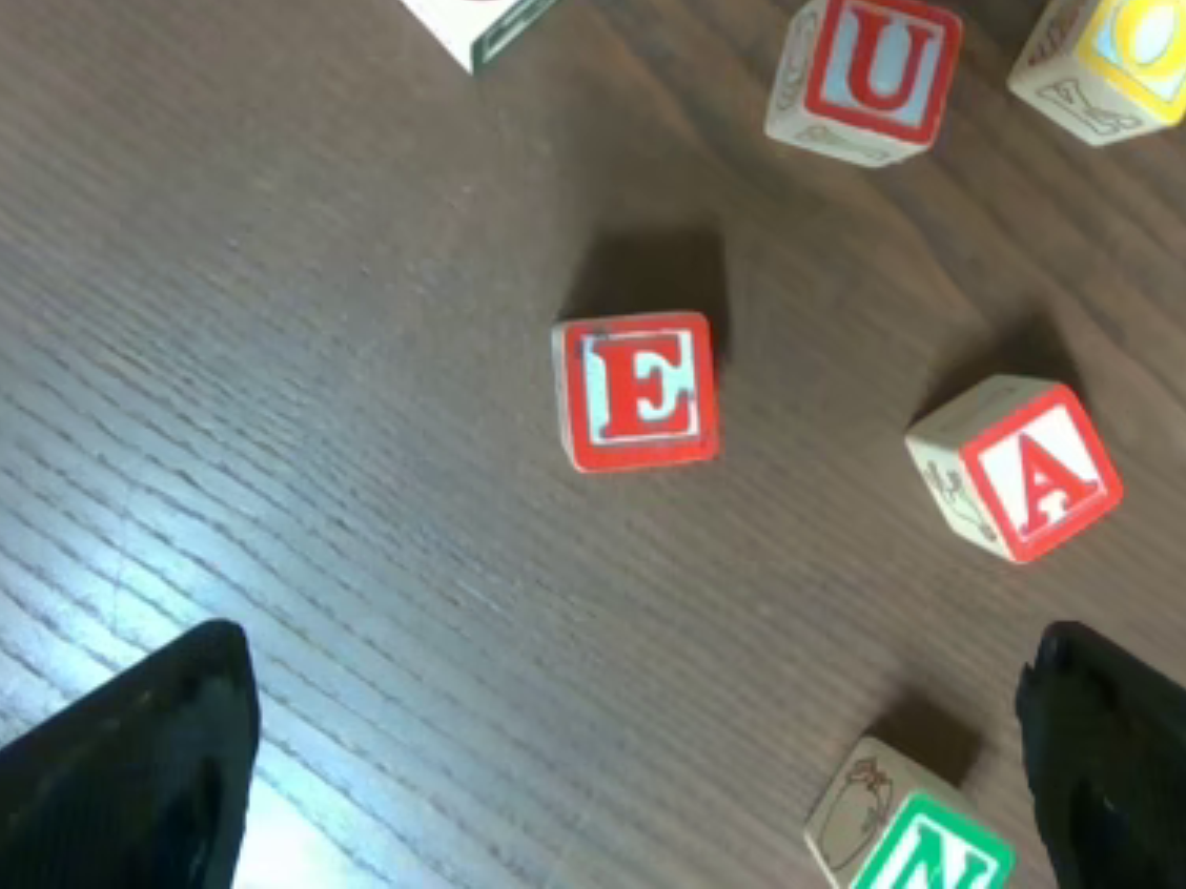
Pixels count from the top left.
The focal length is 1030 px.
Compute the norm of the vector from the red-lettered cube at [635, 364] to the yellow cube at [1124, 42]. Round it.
Roughly 13 cm
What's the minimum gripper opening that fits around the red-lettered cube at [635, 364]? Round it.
Roughly 3 cm
